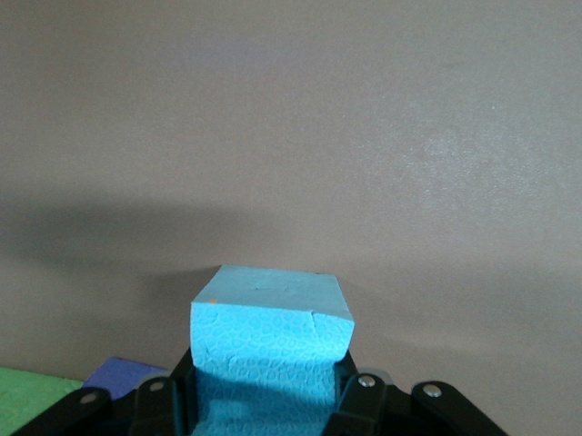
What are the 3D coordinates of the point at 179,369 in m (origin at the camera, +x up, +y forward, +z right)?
(-0.054, 0.127, -0.041)

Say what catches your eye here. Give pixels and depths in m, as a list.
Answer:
- light blue block (267, 331): 0.123 m

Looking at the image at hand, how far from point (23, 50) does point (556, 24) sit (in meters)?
0.268

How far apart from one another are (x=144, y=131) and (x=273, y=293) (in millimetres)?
108

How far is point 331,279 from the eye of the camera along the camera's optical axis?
0.579ft

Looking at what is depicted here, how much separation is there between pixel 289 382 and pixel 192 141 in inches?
4.83

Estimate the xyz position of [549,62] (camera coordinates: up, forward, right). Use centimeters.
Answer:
(8.0, 17.7, 13.0)

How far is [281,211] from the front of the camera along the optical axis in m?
0.181

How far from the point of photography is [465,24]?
0.175m

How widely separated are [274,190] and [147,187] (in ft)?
0.213

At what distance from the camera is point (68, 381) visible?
7.32 inches

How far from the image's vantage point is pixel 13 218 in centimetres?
18.1

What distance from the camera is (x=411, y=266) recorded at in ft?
0.603

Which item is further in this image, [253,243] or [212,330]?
[253,243]

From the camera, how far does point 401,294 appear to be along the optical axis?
0.607 ft

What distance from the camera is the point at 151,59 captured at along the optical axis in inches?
6.91

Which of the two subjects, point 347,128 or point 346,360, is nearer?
point 346,360
